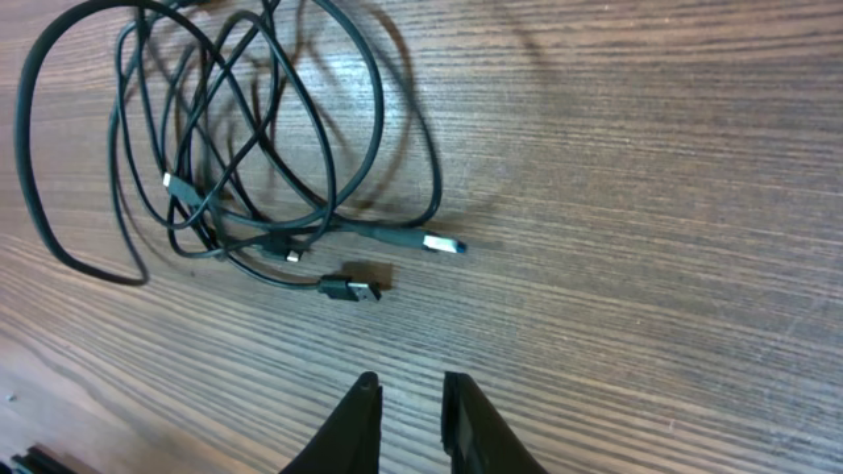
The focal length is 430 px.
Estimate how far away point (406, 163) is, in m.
0.19
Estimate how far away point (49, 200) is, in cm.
33.3
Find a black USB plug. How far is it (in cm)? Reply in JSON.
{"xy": [337, 287], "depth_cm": 20.8}
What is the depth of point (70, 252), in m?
0.33
